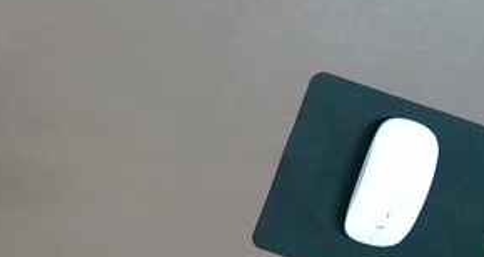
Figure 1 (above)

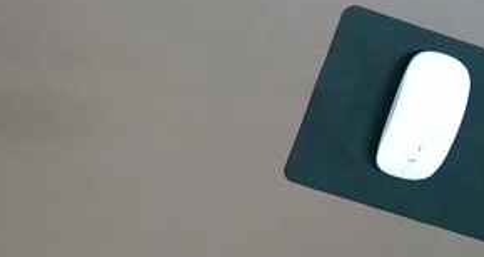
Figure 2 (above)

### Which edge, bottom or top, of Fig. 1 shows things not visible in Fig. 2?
top

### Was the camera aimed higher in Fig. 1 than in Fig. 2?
yes

